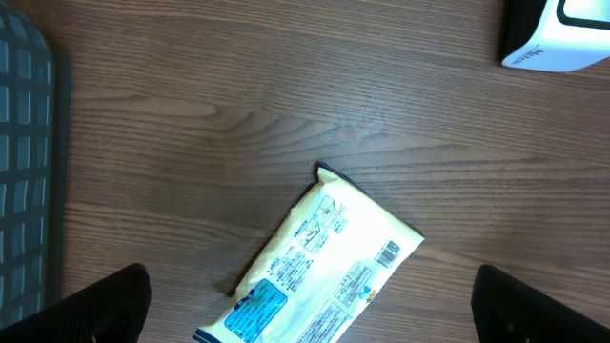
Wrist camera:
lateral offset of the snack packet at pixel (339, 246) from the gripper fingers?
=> Right 3.5 cm
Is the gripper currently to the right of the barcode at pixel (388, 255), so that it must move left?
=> No
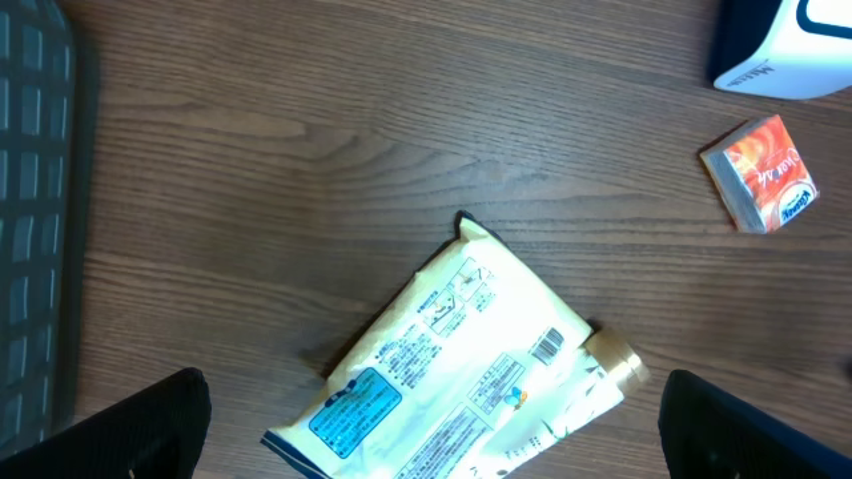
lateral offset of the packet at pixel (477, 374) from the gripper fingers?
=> Right 3.6 cm
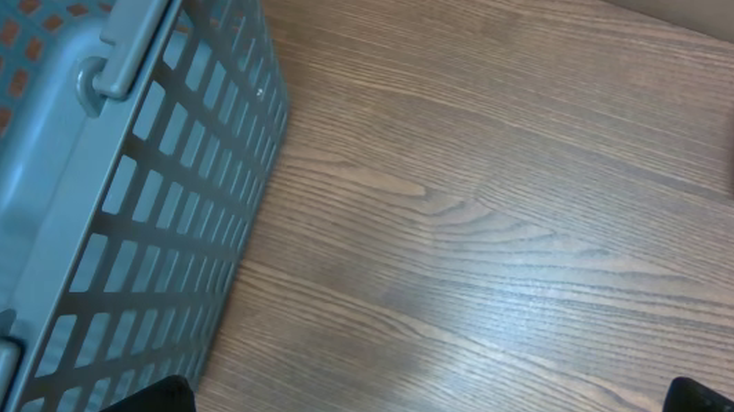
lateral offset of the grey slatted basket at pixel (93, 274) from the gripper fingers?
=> Left 14.3 cm
